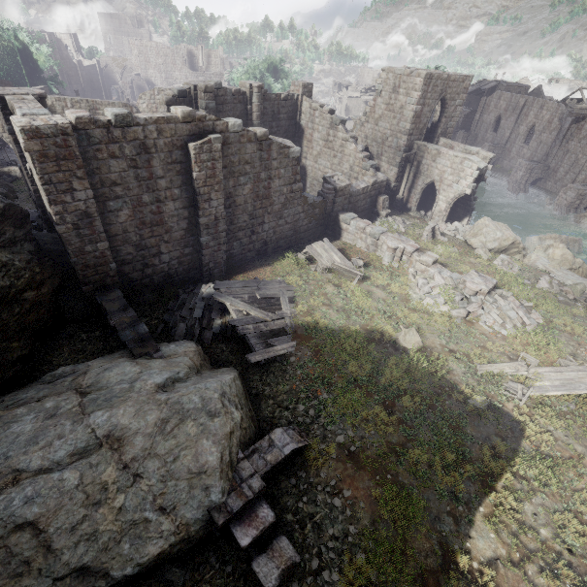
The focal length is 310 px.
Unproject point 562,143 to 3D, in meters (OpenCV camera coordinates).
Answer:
(35.06, -19.65, 40.26)

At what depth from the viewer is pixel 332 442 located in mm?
9230

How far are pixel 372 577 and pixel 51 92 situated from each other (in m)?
61.9

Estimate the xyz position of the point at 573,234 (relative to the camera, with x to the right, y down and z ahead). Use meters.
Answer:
(29.00, -6.14, 32.08)

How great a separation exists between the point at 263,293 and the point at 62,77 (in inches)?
3147

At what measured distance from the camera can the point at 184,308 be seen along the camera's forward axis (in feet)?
43.1

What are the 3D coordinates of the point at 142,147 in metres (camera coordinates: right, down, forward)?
(-5.44, -5.24, 11.05)

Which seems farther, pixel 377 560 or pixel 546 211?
pixel 546 211

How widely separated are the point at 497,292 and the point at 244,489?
1469cm

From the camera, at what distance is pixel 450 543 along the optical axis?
7.38 meters

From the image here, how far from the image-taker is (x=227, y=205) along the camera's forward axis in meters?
14.8

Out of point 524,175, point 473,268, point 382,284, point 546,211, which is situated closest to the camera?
point 382,284

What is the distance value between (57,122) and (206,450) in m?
10.1

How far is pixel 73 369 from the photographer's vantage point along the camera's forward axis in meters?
9.69

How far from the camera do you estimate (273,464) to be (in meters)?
7.85

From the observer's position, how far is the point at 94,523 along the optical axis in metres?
6.52

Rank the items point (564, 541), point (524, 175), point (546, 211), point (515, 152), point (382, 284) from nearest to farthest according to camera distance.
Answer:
point (564, 541), point (382, 284), point (546, 211), point (524, 175), point (515, 152)

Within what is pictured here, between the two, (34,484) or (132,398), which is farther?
(132,398)

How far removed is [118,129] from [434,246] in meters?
17.9

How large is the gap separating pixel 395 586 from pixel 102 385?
8.65 meters

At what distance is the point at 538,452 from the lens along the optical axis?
9272 millimetres

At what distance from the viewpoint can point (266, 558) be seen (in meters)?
6.77

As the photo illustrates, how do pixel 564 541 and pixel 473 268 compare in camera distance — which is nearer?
pixel 564 541
